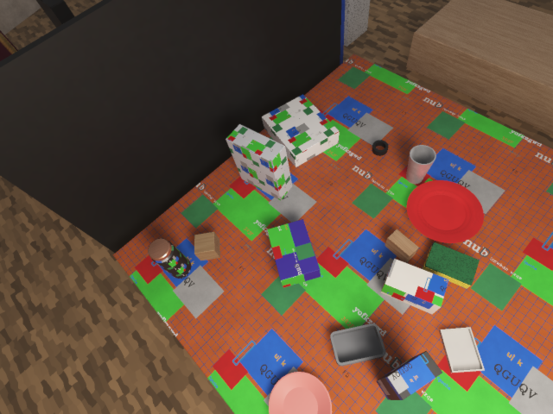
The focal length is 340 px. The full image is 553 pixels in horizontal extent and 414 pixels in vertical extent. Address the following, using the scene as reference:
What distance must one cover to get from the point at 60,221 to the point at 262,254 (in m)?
1.49

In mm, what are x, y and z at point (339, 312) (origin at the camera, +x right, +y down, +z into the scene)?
(159, 268, 866)

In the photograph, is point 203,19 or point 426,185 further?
point 426,185

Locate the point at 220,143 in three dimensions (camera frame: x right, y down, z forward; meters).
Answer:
(-0.197, -0.224, 1.206)

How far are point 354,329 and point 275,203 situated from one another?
42.6 centimetres

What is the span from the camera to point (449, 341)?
0.80 metres

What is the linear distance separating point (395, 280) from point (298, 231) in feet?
0.89

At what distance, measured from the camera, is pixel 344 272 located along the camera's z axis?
914 mm

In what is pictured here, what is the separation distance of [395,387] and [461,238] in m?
0.47

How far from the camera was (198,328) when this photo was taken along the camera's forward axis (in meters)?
0.90

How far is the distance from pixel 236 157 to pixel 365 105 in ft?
1.70

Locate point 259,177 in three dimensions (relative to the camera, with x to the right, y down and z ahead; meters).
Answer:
(-0.050, -0.088, 1.005)

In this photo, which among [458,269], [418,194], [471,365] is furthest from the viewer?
[418,194]

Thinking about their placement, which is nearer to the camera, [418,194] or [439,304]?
[439,304]

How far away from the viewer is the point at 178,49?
87.7cm

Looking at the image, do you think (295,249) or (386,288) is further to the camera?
(295,249)

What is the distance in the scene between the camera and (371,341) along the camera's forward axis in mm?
820

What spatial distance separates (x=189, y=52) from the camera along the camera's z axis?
0.91 meters

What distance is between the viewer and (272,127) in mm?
1123

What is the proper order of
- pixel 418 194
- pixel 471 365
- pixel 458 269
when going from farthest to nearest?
pixel 418 194
pixel 458 269
pixel 471 365

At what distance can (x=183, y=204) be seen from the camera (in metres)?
1.09

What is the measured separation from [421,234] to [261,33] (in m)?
0.76

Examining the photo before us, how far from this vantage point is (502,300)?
827 millimetres
